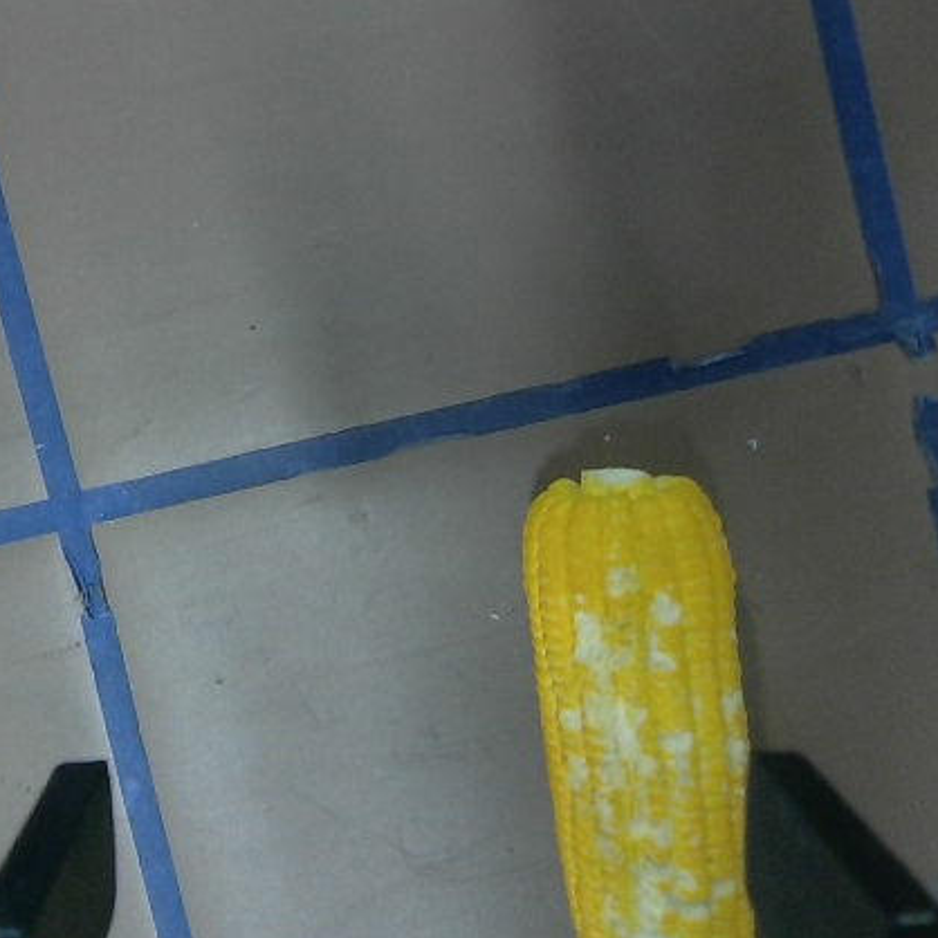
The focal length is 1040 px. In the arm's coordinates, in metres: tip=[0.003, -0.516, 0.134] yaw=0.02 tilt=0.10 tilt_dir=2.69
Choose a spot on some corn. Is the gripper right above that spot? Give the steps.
Corn: pixel (627, 550)
Where the gripper would land: (429, 583)
Error right in the image ≈ 0.047 m
Error up in the image ≈ 0.019 m
Image right, in the arm's axes = (cos(yaw), sin(yaw)) = (cos(0.02), sin(0.02)) = (1.000, 0.020)
Image up, in the arm's axes = (-sin(yaw), cos(yaw)) = (-0.020, 1.000)
Move = error right × image right + error up × image up = 0.047 × (1.000, 0.020) + 0.019 × (-0.020, 1.000) = (0.047, 0.020) m
Target = tip + move = (0.003, -0.516) + (0.047, 0.020) = (0.050, -0.496) m
Length of the move = √(0.047² + 0.020²) = 0.051 m
Lined up (within 0.02 m)? 0.051 ≥ 0.02, so no
